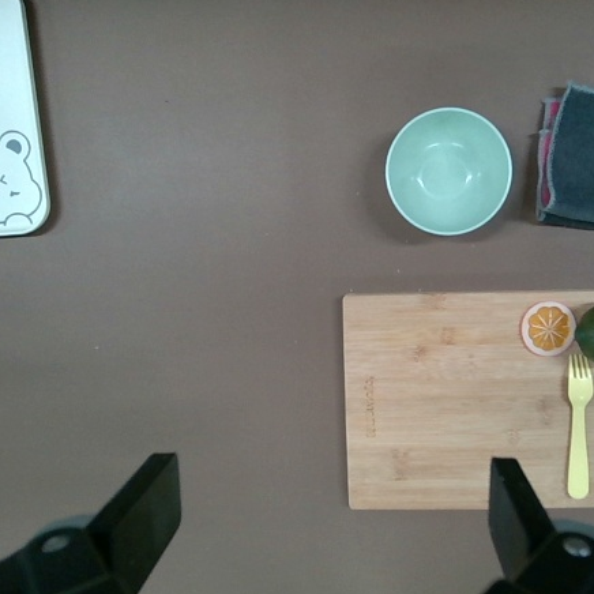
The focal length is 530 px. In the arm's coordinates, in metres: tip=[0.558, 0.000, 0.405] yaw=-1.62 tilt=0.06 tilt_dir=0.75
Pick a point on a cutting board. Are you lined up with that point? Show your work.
Cutting board: pixel (447, 390)
Going straight down, the gripper lands at: (377, 307)
Offset right in the picture ≈ 0.072 m
Offset up in the picture ≈ -0.090 m
Picture right, in the arm's axes = (cos(yaw), sin(yaw)) = (cos(-1.62), sin(-1.62)) = (-0.049, -0.999)
Picture up, in the arm's axes = (-sin(yaw), cos(yaw)) = (0.999, -0.049)
Move = offset right × picture right + offset up × picture up = 0.072 × (-0.049, -0.999) + (-0.090) × (0.999, -0.049) = (-0.093, -0.068) m
Goal = tip + move = (0.558, 0.000) + (-0.093, -0.068) = (0.465, -0.068) m
Distance to move = √((-0.093)² + (-0.068)²) = 0.115 m
Lined up (within 0.02 m)? 0.115 ≥ 0.02, so no
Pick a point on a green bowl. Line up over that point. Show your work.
Green bowl: pixel (447, 162)
Going straight down, the gripper lands at: (377, 307)
Offset right in the picture ≈ 0.073 m
Offset up in the picture ≈ 0.149 m
Picture right, in the arm's axes = (cos(yaw), sin(yaw)) = (cos(-1.62), sin(-1.62)) = (-0.049, -0.999)
Picture up, in the arm's axes = (-sin(yaw), cos(yaw)) = (0.999, -0.049)
Move = offset right × picture right + offset up × picture up = 0.073 × (-0.049, -0.999) + 0.149 × (0.999, -0.049) = (0.145, -0.080) m
Goal = tip + move = (0.558, 0.000) + (0.145, -0.080) = (0.703, -0.080) m
Distance to move = √(0.145² + (-0.080)²) = 0.166 m
Lined up before the move (within 0.02 m)? 0.166 ≥ 0.02, so no
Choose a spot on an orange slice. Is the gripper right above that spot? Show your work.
Orange slice: pixel (548, 323)
Going straight down, the gripper lands at: (377, 307)
Offset right in the picture ≈ 0.176 m
Offset up in the picture ≈ -0.017 m
Picture right, in the arm's axes = (cos(yaw), sin(yaw)) = (cos(-1.62), sin(-1.62)) = (-0.049, -0.999)
Picture up, in the arm's axes = (-sin(yaw), cos(yaw)) = (0.999, -0.049)
Move = offset right × picture right + offset up × picture up = 0.176 × (-0.049, -0.999) + (-0.017) × (0.999, -0.049) = (-0.026, -0.175) m
Goal = tip + move = (0.558, 0.000) + (-0.026, -0.175) = (0.532, -0.175) m
Distance to move = √((-0.026)² + (-0.175)²) = 0.177 m
Lined up (within 0.02 m)? 0.177 ≥ 0.02, so no
